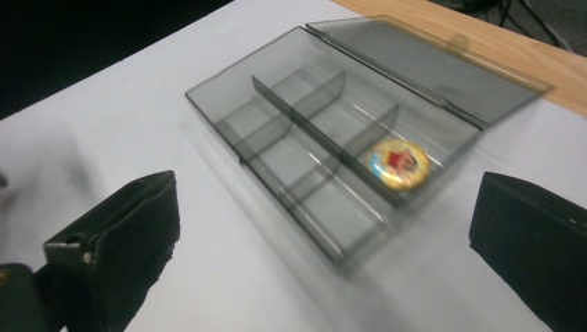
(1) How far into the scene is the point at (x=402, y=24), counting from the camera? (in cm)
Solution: 33.2
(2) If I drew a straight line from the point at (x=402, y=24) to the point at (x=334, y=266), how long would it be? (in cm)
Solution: 27.8
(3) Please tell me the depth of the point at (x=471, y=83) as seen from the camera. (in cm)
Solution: 26.2
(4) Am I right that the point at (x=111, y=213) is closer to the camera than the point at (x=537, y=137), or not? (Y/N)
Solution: Y
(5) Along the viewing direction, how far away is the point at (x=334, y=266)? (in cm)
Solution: 19.3
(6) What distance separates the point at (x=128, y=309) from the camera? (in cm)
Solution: 6.4
